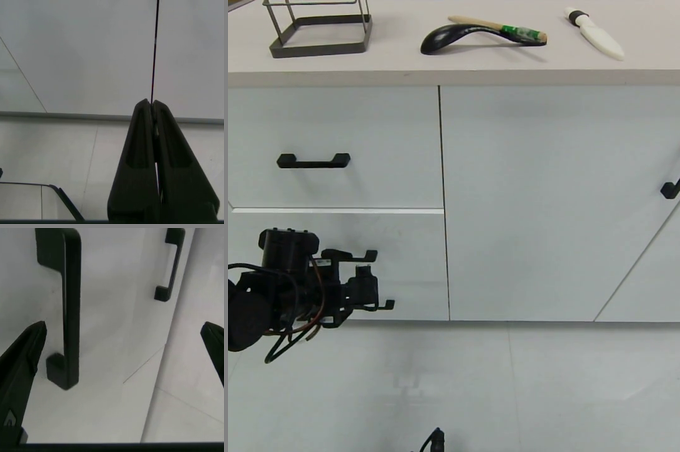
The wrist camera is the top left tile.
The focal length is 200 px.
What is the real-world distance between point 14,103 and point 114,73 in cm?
38.5

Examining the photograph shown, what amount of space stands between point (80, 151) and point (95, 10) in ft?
1.59

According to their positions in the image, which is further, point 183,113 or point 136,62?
point 183,113

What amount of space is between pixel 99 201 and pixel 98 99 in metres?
0.31

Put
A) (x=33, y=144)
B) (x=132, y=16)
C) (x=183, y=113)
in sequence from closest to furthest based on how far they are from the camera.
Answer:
(x=132, y=16) → (x=183, y=113) → (x=33, y=144)

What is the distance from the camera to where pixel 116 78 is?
1.867 feet

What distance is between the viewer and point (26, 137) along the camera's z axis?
2.685 ft

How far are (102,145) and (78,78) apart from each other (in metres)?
0.28

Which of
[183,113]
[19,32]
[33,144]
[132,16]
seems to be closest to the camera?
[132,16]

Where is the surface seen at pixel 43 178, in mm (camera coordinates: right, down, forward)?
(-224, 221, 709)

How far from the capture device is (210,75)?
511 millimetres

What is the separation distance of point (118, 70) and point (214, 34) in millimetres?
248

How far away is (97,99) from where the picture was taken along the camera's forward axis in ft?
2.12

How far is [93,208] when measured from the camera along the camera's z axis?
627 mm

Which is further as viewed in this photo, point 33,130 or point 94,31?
point 33,130

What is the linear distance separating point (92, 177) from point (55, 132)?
0.24 meters

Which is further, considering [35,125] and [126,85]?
[35,125]

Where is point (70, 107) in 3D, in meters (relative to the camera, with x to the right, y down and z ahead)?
(-0.136, -0.015, 0.705)

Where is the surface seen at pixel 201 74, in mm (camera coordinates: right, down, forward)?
(236, -97, 513)

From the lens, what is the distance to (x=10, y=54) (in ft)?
1.85

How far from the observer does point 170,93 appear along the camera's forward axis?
1.907 ft

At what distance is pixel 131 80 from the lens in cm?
56.4

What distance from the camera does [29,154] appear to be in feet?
2.53
